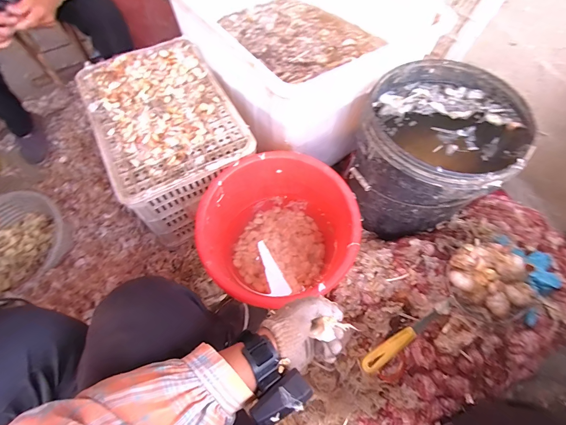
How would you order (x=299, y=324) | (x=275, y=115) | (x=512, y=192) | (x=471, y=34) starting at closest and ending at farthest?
(x=299, y=324)
(x=275, y=115)
(x=512, y=192)
(x=471, y=34)

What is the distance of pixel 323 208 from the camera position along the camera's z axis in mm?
819

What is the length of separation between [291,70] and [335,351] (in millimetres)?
780

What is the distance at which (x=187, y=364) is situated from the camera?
0.342 meters

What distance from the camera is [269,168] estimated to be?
0.733m

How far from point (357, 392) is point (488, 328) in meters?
0.313

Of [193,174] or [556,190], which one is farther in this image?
[556,190]

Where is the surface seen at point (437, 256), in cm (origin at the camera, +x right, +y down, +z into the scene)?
(37.4, 10.6, 72.1)

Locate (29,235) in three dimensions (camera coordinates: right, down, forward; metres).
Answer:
(-0.723, 0.066, 0.847)

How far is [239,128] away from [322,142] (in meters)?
0.240

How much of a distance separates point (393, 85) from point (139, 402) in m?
0.817

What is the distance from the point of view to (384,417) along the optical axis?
2.087ft

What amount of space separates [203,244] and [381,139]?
43.3 cm

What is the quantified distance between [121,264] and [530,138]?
1.021 meters

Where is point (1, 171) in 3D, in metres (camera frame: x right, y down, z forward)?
(-0.993, -0.144, 1.049)

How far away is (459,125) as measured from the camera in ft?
2.298

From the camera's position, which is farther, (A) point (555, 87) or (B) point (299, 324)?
(A) point (555, 87)

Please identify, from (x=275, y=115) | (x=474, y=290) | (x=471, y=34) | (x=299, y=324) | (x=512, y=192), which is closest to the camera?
(x=299, y=324)

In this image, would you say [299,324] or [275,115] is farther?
[275,115]

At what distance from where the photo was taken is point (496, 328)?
636mm

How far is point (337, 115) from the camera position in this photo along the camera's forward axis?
760mm

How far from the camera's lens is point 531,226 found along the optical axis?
0.784m

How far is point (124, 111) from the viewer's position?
2.559 ft
